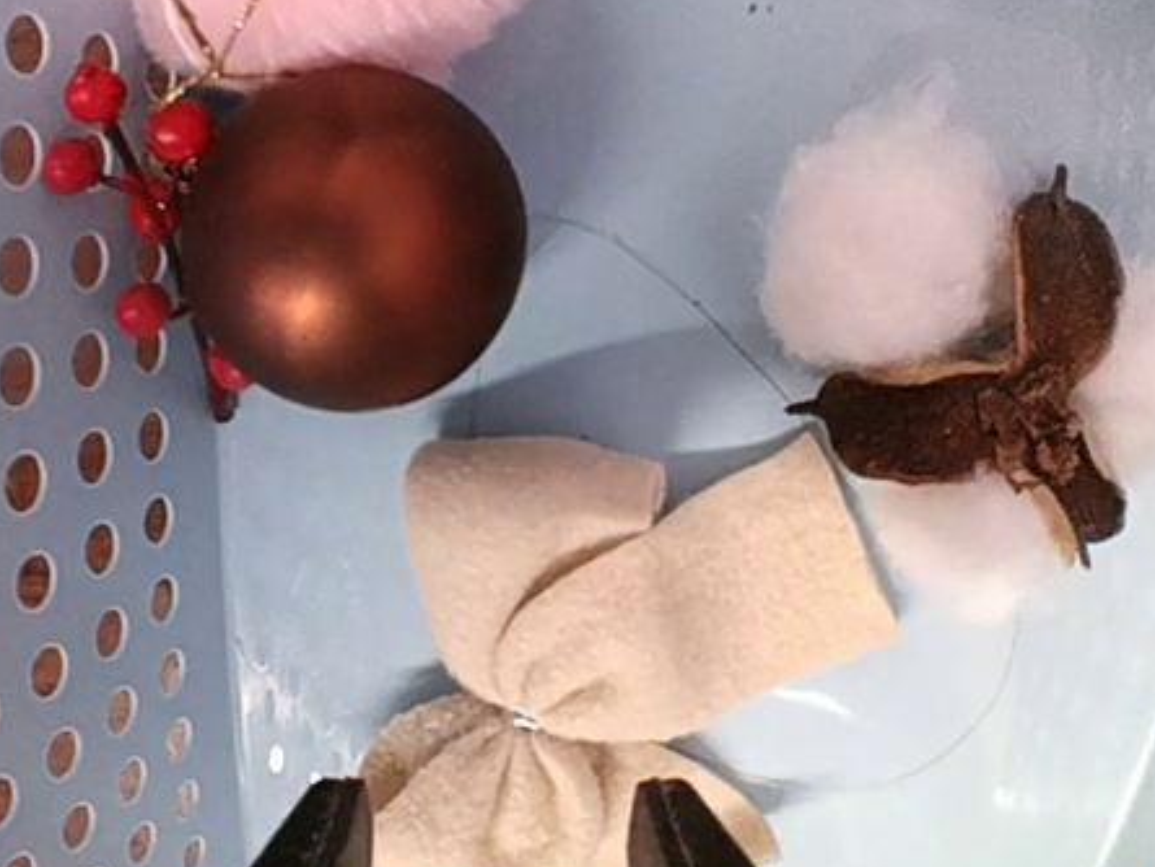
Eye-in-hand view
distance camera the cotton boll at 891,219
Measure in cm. 11.4 cm.
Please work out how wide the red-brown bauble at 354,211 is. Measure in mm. 43 mm.
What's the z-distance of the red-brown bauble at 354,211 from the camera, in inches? 4.0 in.
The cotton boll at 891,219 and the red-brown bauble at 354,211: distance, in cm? 7.3 cm.
